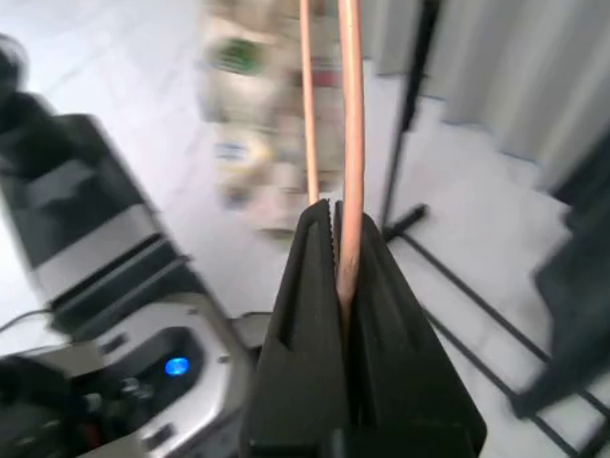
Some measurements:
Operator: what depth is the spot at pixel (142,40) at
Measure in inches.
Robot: 78 in
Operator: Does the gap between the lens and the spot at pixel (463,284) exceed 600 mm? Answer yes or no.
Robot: yes
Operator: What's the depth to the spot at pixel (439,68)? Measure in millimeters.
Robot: 1602 mm
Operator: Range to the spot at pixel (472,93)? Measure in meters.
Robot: 1.53 m
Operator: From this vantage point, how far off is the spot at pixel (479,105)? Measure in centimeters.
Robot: 156 cm
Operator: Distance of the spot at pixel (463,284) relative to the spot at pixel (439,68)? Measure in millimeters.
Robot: 832 mm
